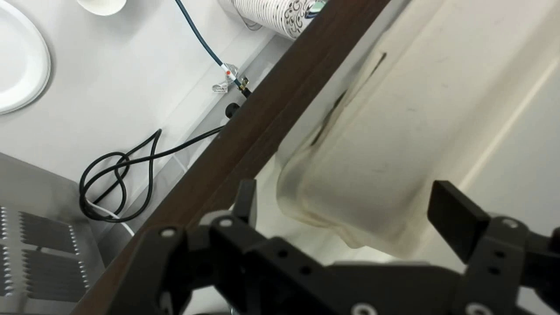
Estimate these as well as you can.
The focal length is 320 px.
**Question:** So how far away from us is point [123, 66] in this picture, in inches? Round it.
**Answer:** 29

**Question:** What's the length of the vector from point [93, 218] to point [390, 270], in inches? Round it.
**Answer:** 30

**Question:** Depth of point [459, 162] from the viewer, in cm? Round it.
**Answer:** 17

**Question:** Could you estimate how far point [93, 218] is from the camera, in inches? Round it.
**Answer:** 28

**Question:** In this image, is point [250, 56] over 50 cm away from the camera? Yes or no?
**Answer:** Yes.

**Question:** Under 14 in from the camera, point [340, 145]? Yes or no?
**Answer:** Yes.

